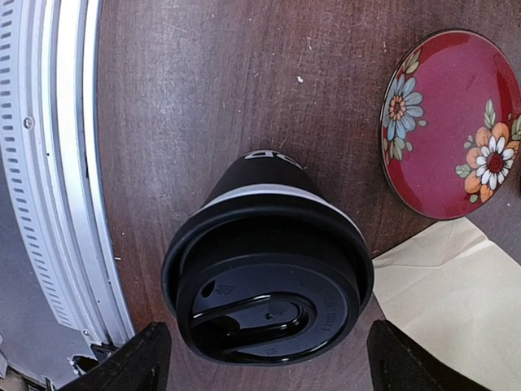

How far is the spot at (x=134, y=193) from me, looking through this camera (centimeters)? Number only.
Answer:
21.2
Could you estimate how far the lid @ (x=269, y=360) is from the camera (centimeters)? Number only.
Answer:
10.6
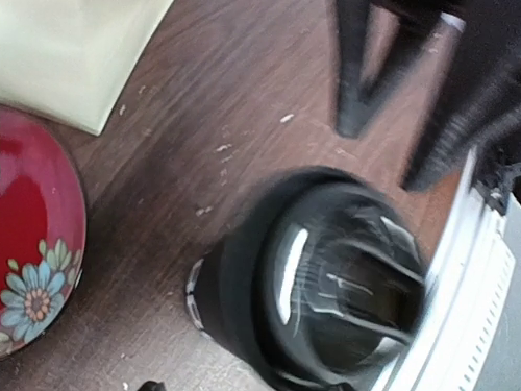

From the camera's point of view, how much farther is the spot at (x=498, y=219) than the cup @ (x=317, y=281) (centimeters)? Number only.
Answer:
24.0
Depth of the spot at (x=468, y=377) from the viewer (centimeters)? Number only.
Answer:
27.3
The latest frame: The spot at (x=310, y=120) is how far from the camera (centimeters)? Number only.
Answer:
28.0
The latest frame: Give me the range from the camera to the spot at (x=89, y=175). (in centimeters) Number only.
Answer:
20.7
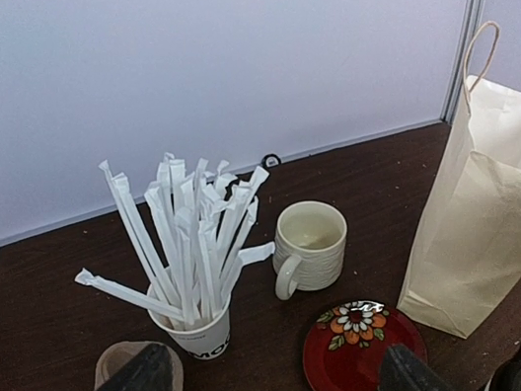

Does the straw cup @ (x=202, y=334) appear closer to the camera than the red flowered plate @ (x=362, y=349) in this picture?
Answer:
Yes.
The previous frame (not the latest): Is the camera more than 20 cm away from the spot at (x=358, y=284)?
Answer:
No.
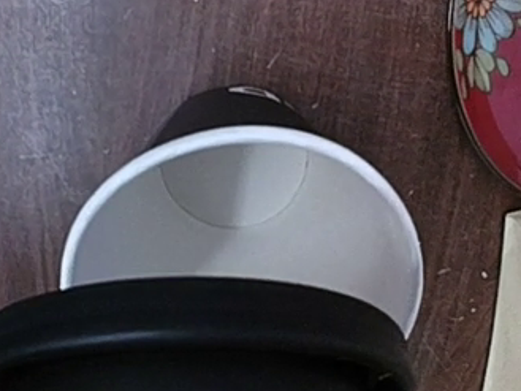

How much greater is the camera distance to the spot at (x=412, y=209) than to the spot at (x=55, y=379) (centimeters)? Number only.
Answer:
17.2
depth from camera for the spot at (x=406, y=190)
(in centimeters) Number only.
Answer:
23.7
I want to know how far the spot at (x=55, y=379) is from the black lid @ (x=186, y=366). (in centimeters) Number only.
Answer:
2.0
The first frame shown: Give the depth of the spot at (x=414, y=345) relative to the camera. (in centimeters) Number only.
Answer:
6.8
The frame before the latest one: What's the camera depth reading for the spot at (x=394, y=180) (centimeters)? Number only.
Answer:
61.9
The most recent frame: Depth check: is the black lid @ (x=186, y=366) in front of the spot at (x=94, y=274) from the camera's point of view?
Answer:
Yes.
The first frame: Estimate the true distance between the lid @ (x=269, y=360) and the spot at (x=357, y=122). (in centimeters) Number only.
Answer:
16.6
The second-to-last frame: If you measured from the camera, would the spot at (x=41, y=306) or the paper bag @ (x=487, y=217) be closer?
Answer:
paper bag @ (x=487, y=217)
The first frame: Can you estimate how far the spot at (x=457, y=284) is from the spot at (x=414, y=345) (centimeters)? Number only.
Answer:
13.6
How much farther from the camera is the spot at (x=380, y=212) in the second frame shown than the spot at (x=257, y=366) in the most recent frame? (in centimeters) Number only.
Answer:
4.9
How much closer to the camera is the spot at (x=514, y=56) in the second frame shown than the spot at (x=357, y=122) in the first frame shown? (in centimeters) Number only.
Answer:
12.3
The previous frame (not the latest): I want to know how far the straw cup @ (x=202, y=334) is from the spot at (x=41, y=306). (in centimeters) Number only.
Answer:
30.7
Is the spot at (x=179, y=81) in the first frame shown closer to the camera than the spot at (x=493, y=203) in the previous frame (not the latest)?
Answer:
Yes.
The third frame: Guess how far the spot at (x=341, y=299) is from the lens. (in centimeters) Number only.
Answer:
43.3
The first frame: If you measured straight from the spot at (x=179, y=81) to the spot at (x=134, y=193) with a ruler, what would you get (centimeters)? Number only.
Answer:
9.9
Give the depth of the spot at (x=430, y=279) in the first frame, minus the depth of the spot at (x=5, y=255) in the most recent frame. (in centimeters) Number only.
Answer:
-5.4
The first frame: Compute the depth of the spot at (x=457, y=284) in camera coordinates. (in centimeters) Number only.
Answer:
16.3
